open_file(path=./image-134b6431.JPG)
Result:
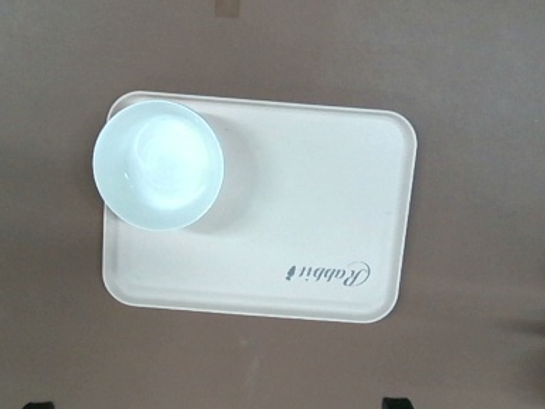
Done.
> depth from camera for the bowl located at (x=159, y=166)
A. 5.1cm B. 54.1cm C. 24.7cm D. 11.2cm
B. 54.1cm
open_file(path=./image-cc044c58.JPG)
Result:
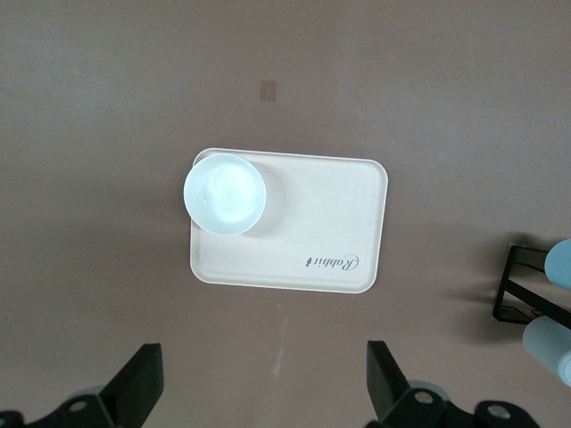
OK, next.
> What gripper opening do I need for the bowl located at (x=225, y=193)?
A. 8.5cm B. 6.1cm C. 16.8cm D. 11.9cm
D. 11.9cm
